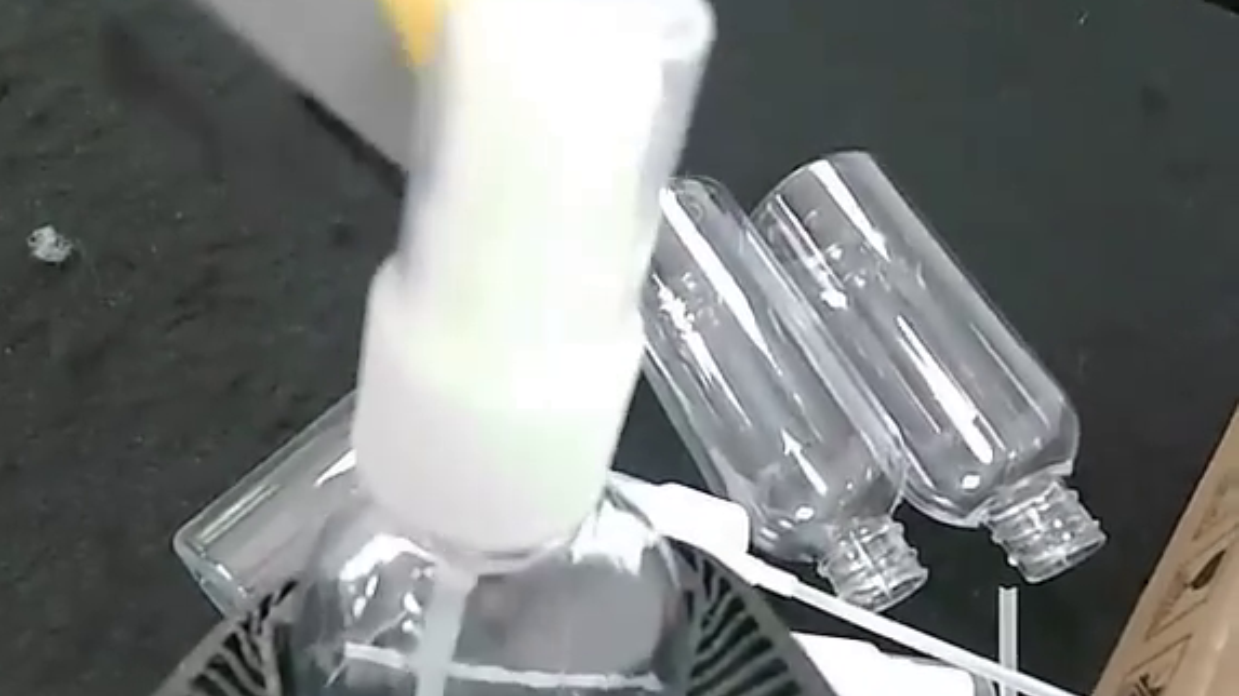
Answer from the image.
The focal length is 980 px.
To bring the bottle near column 987, row 426 to the middle of the view, should the image content be dragged left or right? Answer: Left.
Suppose the bottle near column 987, row 426 gets flicked horizontally so it leaves the picture as soon as possible. Does it go right or left? Answer: Right.
